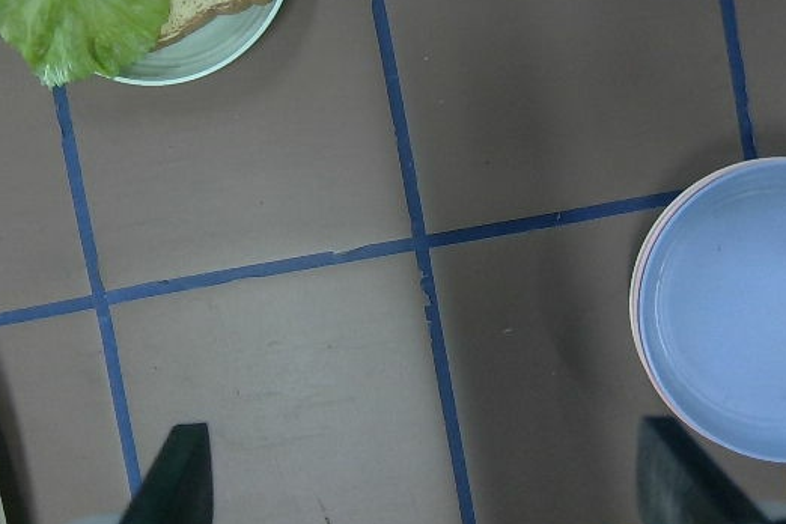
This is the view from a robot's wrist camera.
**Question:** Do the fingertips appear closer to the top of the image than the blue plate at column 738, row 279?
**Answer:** nope

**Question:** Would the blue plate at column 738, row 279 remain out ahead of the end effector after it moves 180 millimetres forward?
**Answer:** yep

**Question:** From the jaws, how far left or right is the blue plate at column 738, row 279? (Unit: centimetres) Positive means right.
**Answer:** 25.1

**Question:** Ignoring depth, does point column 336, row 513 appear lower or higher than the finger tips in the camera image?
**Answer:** lower

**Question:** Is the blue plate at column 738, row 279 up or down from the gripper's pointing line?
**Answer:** down

